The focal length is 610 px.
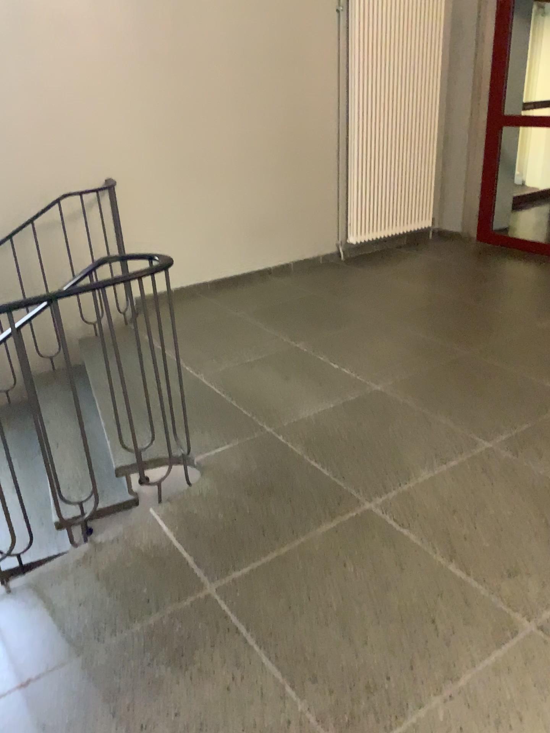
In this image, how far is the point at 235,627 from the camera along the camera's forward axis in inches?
70.8

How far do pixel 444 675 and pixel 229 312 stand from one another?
3018 millimetres

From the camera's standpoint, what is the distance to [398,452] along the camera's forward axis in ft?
8.51

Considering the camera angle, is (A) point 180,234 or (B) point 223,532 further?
(A) point 180,234

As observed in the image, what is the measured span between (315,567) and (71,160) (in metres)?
3.13

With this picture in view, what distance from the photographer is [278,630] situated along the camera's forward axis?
178cm

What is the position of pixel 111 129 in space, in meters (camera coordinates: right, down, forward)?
(-1.08, -1.52, 4.03)

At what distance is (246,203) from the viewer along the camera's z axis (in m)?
4.78

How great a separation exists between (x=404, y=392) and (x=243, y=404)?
81cm

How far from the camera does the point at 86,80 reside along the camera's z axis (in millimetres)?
3844

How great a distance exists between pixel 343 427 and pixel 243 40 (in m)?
3.07

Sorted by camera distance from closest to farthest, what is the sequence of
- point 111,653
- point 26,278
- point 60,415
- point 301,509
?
point 111,653 → point 301,509 → point 60,415 → point 26,278

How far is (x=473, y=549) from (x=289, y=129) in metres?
3.71

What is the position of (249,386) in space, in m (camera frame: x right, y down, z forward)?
(-0.13, 0.15, 3.21)

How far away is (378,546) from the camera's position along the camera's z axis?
6.82 ft

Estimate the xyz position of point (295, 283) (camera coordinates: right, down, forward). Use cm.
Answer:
(17, -59, 479)

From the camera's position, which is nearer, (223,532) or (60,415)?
(223,532)

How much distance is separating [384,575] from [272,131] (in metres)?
3.70

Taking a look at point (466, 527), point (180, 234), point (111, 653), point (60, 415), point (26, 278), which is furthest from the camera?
point (180, 234)

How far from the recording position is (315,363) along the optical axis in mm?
3418

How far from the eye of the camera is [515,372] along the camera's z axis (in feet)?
10.5

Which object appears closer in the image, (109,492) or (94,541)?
(94,541)

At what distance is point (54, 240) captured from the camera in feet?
13.1
